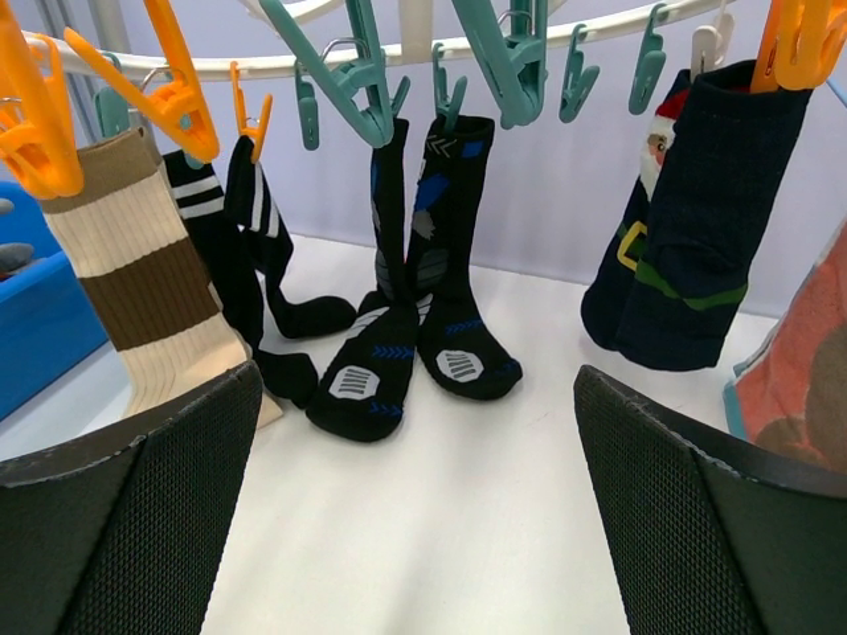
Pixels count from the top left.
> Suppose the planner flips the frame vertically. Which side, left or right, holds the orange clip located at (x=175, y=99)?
left
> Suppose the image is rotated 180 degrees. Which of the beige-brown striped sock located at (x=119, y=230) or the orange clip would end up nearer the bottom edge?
the orange clip
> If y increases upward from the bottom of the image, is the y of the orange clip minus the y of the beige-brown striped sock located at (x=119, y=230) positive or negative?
positive
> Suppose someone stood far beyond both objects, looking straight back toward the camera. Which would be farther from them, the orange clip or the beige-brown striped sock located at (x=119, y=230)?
the orange clip
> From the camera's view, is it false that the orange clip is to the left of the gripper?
no
